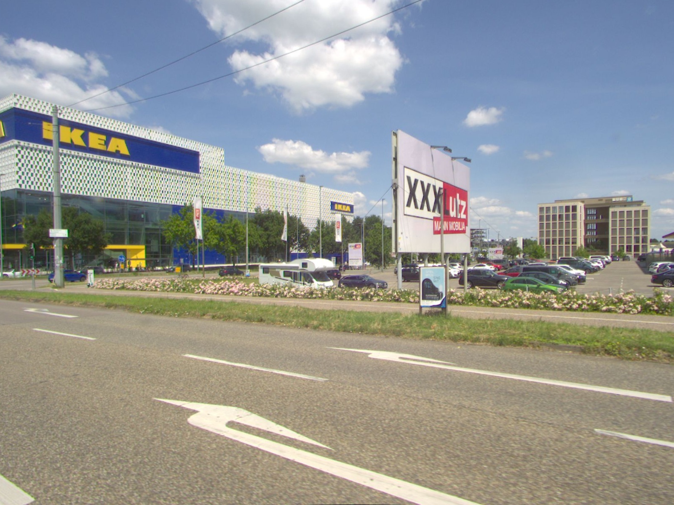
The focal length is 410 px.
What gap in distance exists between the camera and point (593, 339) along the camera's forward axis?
6742 mm

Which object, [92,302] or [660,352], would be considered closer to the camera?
[660,352]

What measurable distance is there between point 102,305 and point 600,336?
15892mm

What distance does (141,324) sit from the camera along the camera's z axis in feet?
35.2

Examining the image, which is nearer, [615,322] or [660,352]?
[660,352]

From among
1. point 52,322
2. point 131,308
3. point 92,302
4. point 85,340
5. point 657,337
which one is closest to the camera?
point 657,337

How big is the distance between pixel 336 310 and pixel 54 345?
6.26 meters

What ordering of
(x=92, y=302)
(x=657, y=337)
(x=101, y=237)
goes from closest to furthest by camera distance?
(x=657, y=337) < (x=92, y=302) < (x=101, y=237)

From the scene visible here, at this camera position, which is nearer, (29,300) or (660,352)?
(660,352)

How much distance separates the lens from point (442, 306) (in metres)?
9.01

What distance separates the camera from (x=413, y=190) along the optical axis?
618 inches

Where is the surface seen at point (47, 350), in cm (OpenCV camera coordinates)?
(-512, 167, 750)

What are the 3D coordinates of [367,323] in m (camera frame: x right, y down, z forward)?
(0.69, 1.54, 9.23)

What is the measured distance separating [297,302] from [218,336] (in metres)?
5.60

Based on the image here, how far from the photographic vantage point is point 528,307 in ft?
39.5

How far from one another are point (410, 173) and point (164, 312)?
9.67 metres

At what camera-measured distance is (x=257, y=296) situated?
18.2 m

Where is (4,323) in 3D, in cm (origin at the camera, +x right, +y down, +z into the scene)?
(-873, 180, 1119)

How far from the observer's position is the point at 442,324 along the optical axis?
857 cm

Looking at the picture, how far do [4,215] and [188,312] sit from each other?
176ft

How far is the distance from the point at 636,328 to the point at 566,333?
6.58ft

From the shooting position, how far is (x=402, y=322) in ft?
29.7

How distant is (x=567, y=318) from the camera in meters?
9.69
